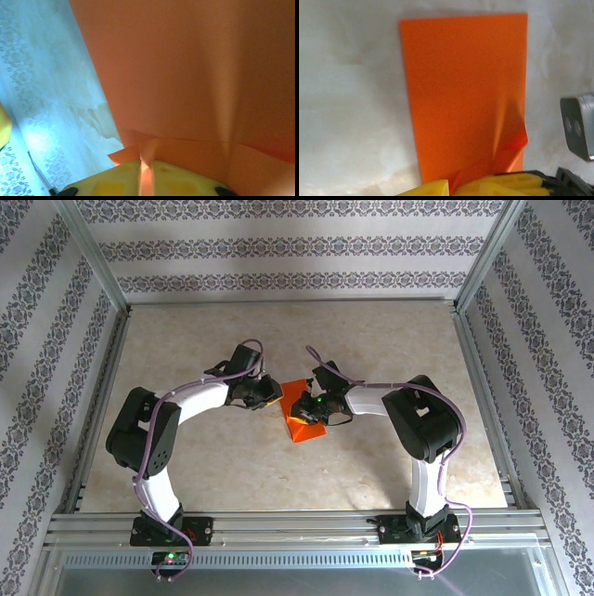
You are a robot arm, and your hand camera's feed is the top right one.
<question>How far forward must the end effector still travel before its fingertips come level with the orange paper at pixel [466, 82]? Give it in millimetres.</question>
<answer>68mm</answer>
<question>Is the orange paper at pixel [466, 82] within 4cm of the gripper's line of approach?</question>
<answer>Yep</answer>
